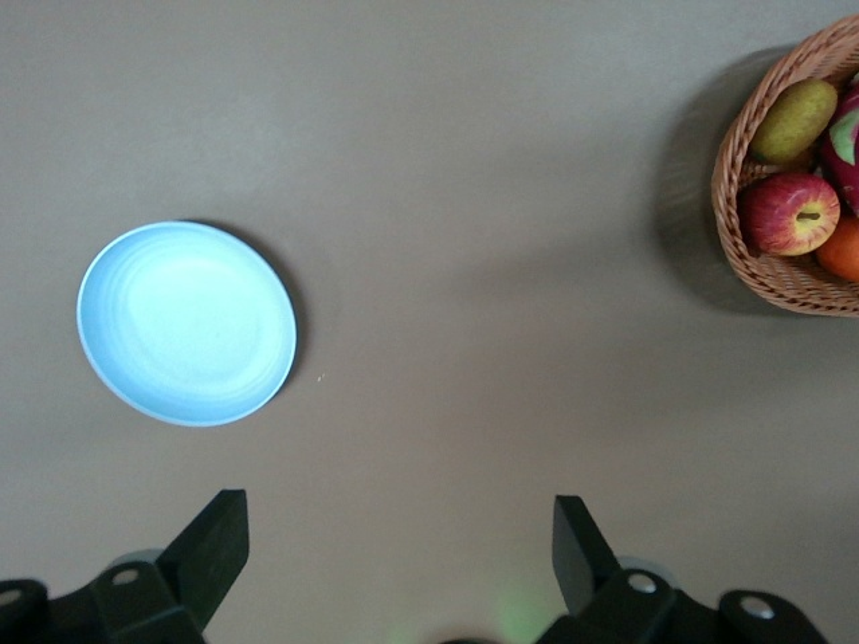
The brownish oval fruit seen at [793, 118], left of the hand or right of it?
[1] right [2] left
1

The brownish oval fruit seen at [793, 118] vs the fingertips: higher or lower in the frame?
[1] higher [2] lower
1

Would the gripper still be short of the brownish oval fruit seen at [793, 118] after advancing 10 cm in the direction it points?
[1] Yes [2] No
1

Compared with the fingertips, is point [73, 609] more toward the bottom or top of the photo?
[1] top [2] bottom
2

